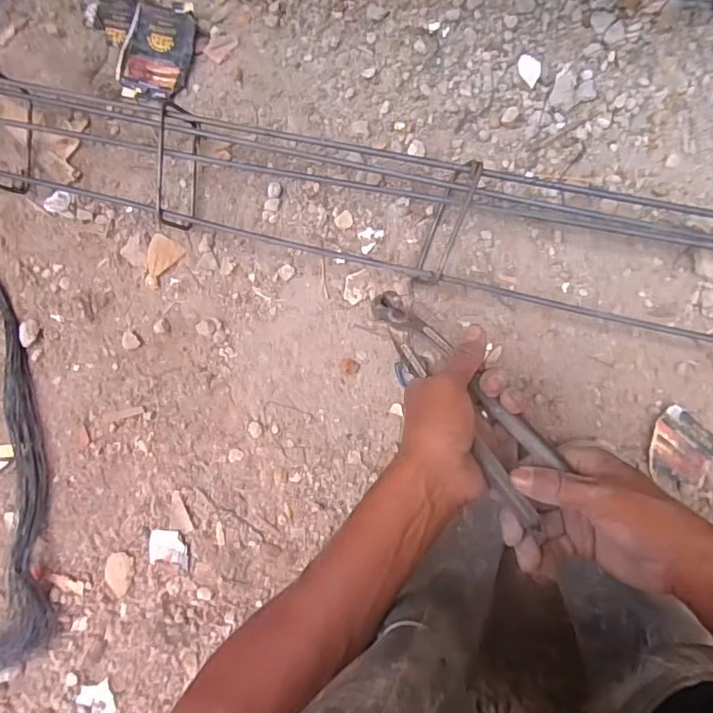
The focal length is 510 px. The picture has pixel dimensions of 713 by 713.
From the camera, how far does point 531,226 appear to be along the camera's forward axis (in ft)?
1.680

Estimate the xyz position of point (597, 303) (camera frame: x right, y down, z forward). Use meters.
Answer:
(0.235, -0.052, 0.501)

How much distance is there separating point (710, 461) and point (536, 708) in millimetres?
282

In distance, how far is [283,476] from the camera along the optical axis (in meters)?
0.550

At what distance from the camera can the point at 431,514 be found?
365 mm

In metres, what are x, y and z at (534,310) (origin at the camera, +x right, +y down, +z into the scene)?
(0.177, -0.046, 0.510)

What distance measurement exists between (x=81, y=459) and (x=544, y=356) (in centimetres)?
51.4

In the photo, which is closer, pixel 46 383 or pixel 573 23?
pixel 573 23

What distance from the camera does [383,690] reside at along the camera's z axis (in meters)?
0.240

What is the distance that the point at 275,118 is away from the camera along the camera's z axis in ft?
1.789

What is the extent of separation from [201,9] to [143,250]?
0.273 m

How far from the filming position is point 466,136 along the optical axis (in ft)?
1.702

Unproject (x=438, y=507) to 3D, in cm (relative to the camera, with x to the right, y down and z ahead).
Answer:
(5.8, 10.6, 36.6)

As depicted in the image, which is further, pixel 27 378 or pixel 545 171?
pixel 27 378

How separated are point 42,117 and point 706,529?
0.725 m

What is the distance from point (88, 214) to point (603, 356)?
1.862ft

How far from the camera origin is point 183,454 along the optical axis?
1.843 ft

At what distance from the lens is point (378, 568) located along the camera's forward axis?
34.8 cm

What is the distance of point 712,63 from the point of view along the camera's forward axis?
18.82 inches

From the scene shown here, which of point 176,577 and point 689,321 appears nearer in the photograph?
point 689,321

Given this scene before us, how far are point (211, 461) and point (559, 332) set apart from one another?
38.7cm
